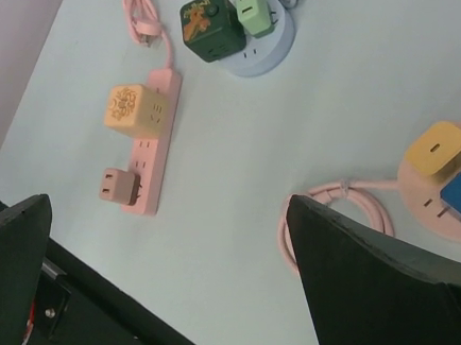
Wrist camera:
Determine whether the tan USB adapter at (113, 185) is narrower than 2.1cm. No.
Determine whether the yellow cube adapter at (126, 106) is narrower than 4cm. No.
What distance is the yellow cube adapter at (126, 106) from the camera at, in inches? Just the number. 20.3
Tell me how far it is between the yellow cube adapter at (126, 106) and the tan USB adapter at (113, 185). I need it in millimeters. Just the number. 99
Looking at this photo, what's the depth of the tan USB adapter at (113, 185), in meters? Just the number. 0.517
